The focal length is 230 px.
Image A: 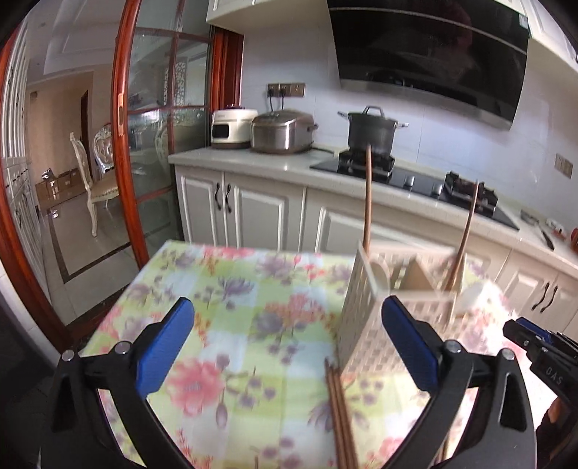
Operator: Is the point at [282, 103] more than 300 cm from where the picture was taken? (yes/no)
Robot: No.
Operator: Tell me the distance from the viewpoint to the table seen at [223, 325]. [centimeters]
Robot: 29.9 cm.
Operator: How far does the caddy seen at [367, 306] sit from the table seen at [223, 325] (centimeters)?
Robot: 21.0 cm.
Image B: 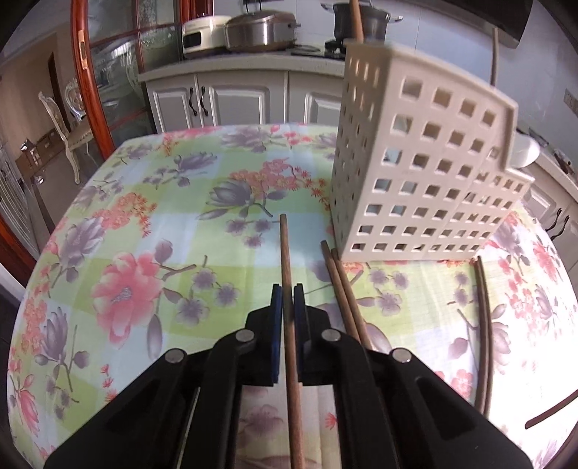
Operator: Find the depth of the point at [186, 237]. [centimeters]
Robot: 18.6 cm.
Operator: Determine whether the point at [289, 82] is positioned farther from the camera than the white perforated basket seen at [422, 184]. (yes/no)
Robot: Yes.
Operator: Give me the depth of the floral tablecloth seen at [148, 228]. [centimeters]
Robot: 19.1 cm.
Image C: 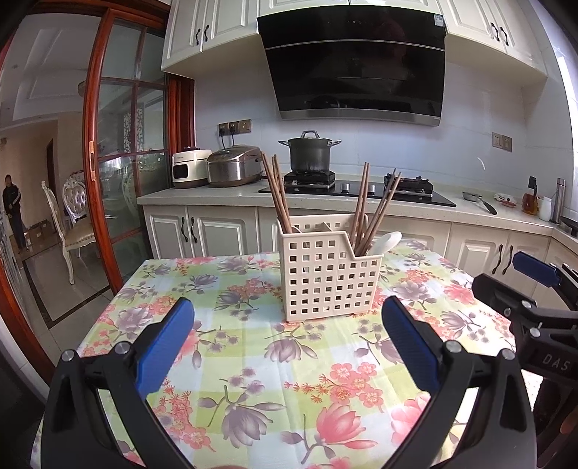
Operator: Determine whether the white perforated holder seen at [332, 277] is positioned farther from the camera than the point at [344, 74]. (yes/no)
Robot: No.
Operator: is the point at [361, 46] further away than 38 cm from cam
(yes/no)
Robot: Yes.
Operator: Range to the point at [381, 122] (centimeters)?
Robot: 111.4 cm.
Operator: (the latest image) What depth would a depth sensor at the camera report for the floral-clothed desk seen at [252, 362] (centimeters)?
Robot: 26.1 cm.
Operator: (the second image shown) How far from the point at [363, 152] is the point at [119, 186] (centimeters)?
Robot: 29.5 cm.
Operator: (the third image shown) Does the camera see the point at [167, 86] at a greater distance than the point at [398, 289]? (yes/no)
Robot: Yes.
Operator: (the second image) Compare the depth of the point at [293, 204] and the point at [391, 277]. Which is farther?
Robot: The point at [293, 204].
